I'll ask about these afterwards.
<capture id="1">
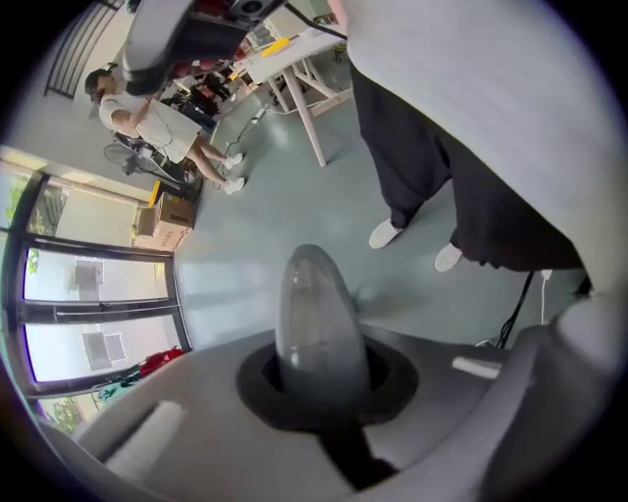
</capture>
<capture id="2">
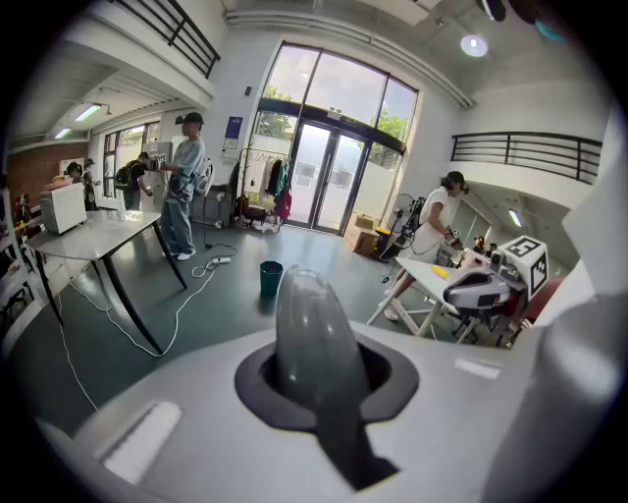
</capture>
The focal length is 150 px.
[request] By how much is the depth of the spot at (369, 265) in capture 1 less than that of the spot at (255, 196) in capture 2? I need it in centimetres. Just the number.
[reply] 216.6
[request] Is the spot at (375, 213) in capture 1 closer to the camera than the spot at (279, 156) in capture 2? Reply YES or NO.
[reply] YES
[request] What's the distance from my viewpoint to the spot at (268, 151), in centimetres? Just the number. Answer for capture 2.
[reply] 250.5
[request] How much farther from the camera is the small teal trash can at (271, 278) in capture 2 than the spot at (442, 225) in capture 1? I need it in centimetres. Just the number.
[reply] 54.1
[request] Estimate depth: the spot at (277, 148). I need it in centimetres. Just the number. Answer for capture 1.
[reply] 120.1
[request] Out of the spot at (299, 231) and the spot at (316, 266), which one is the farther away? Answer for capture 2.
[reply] spot at (299, 231)
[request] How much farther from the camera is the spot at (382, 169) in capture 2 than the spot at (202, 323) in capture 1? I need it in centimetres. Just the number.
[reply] 167.2
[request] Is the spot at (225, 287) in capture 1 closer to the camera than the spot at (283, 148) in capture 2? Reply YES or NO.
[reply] YES
